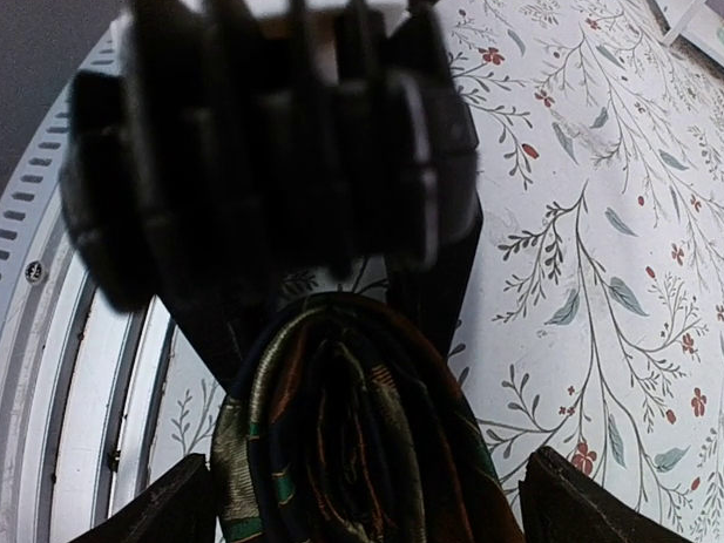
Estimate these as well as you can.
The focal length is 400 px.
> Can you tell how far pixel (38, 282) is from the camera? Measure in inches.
5.6
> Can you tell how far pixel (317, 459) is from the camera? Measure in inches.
3.8
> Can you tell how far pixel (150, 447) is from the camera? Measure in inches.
5.2
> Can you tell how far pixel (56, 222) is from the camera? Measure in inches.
6.0
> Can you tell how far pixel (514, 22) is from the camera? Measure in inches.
10.0
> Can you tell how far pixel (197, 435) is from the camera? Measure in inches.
5.4
